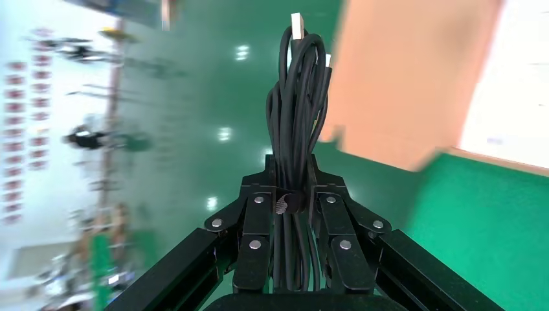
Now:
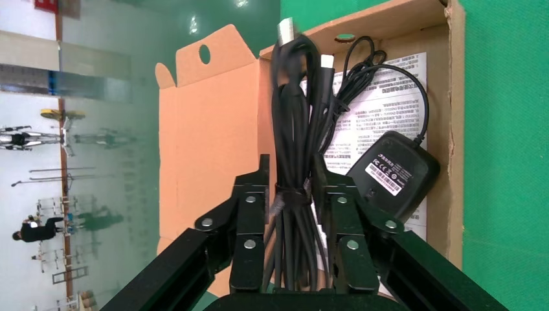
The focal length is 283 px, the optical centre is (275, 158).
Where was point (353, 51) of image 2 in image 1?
out of view
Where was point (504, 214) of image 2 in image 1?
out of view
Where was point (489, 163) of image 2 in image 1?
out of view
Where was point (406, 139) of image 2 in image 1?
out of view
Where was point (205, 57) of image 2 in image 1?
out of view
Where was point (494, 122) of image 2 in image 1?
out of view
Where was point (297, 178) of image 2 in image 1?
moved
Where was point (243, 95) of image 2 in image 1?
out of view
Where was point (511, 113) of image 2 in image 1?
out of view
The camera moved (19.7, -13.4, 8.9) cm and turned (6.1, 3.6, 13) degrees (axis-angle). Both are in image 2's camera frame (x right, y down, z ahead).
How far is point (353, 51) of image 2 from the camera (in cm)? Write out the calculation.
Same point in image 1: out of view, so can't triangulate
Estimated depth ≈ 25.7 cm
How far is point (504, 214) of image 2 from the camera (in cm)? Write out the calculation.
Same point in image 1: out of view, so can't triangulate
Estimated depth ≈ 18.5 cm
